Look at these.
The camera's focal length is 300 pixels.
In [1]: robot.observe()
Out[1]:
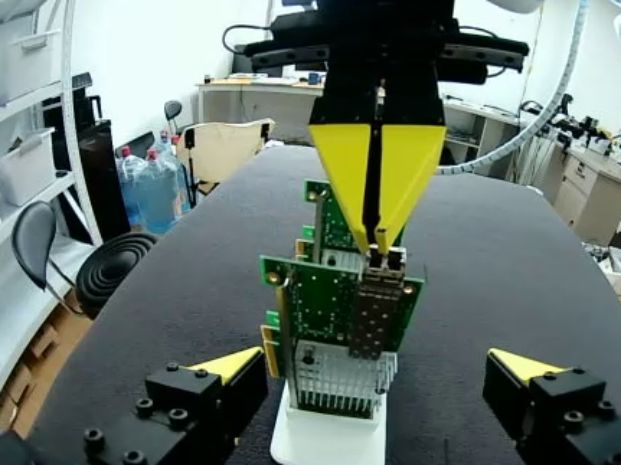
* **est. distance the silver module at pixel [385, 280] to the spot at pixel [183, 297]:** 26 cm
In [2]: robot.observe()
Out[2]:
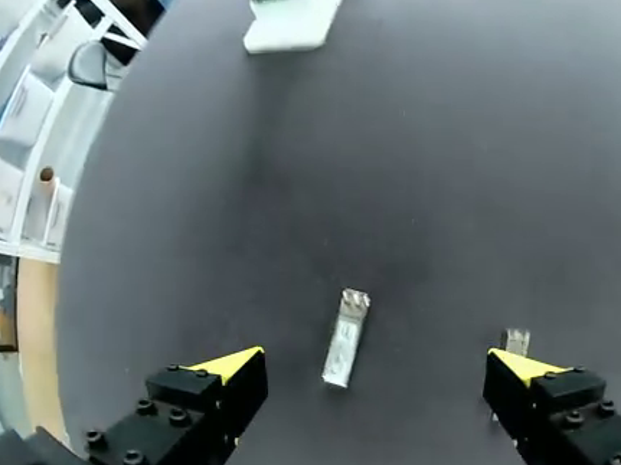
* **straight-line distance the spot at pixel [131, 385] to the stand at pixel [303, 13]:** 36 cm
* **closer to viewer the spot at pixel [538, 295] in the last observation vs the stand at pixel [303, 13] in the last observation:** the spot at pixel [538, 295] in the last observation
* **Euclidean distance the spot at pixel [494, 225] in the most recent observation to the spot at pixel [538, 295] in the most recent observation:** 5 cm
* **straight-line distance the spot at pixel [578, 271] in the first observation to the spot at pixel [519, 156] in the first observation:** 242 cm
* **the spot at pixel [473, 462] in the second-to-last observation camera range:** 15 cm
